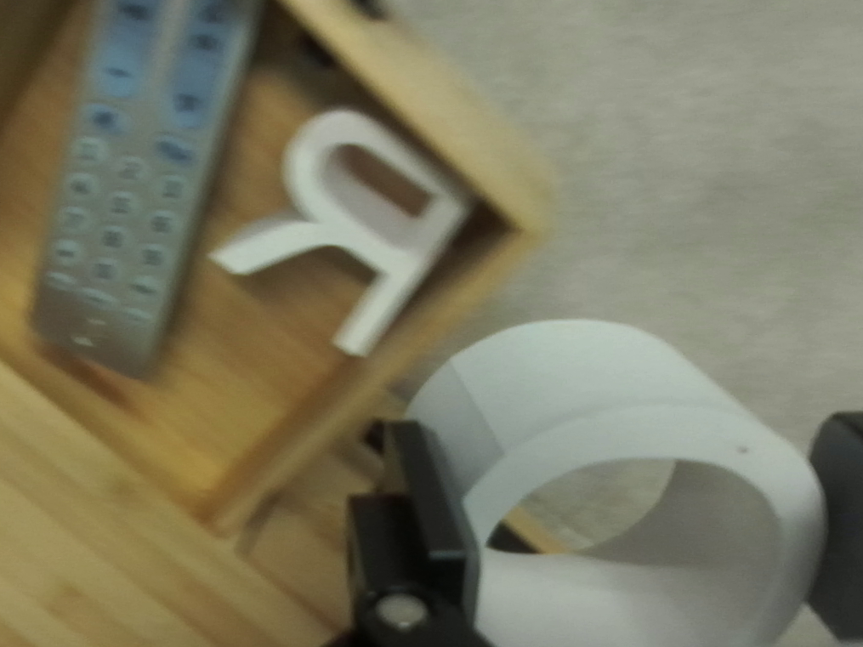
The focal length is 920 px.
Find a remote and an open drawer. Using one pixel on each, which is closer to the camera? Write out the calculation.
Remote: pixel (144, 179), depth ≈ 30.4 cm
Open drawer: pixel (465, 121), depth ≈ 25.7 cm
Depths: 25.7 < 30.4
Closer to the camera: open drawer
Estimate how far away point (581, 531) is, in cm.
45.4
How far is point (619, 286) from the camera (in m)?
0.383
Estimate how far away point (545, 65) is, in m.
0.347
